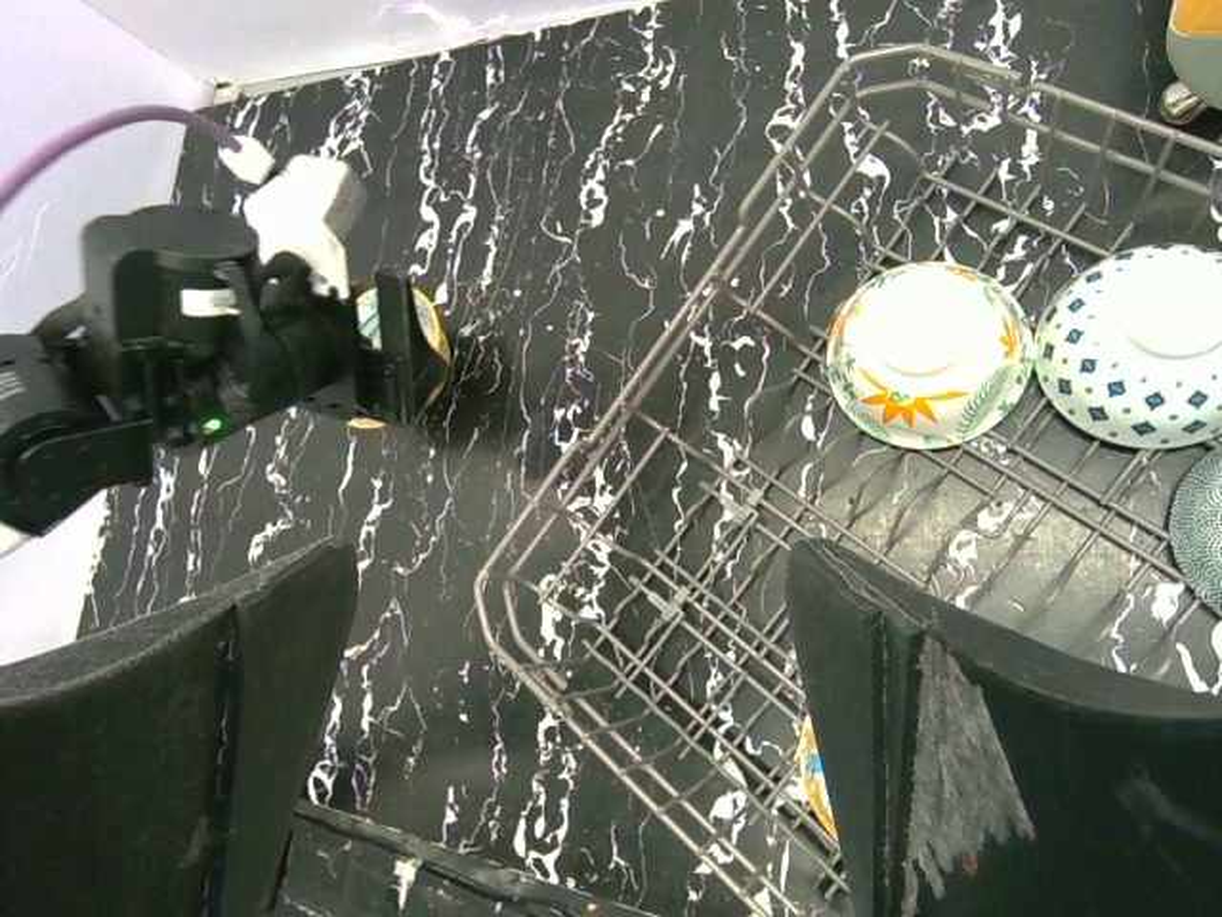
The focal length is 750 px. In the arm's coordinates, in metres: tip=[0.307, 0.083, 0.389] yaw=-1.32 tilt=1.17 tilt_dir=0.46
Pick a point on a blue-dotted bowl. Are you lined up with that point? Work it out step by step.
Blue-dotted bowl: at (1131, 333)
Spot straight below the gripper: (848, 618)
Error right in the picture ~ 0.163 m
Error up in the picture ~ 0.137 m
Picture right, in the arm's axes = (cos(yaw), sin(yaw)) = (cos(-1.32), sin(-1.32)) = (0.248, -0.969)
Picture up, in the arm's axes = (-sin(yaw), cos(yaw)) = (0.969, 0.248)
Move = error right * picture right + error up * picture up = 0.163 * (0.248, -0.969) + 0.137 * (0.969, 0.248) = (0.173, -0.124) m
Goal = tip + move = (0.307, 0.083) + (0.173, -0.124) = (0.480, -0.041) m
Length of the move = sqrt(0.173**2 + (-0.124)**2) = 0.213 m
Lined up (within 0.02 m)? 0.213 >= 0.02, so no
